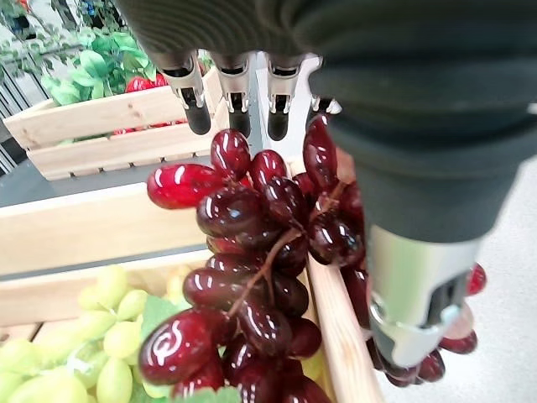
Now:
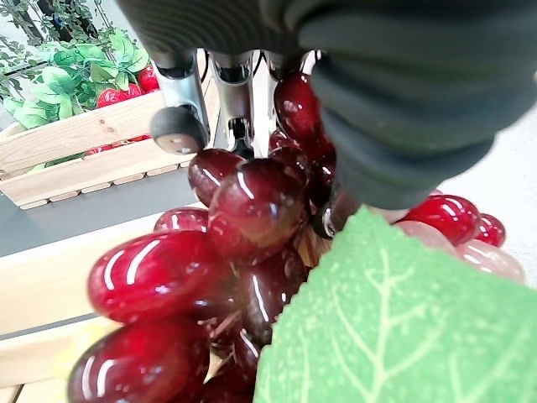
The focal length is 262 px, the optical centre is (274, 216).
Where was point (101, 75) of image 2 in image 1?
[132, 64]
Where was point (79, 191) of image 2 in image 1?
[101, 169]
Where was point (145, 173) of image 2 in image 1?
[163, 158]
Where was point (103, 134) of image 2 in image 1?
[129, 118]
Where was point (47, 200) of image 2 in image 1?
[71, 174]
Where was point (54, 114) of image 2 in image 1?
[86, 95]
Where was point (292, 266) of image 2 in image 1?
moved
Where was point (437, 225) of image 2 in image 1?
hidden
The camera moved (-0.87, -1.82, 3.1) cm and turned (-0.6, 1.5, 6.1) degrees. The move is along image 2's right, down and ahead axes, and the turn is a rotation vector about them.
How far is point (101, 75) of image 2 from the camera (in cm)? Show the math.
In image 1: (132, 64)
Lens distortion: small
Corrected for the turn = (132, 64) rotated by (0.6, -1.5, -6.1) degrees = (106, 75)
Parallax in x = 106 − 101 = 5 px, too small to triangulate
Depth by eye ≈ 56.3 cm
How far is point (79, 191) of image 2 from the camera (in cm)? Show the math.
In image 1: (101, 169)
Lens distortion: small
Corrected for the turn = (101, 169) rotated by (0.6, -1.5, -6.1) degrees = (86, 185)
Parallax in x = 86 − 79 = 7 px, too small to triangulate
Depth by eye ≈ 51.4 cm
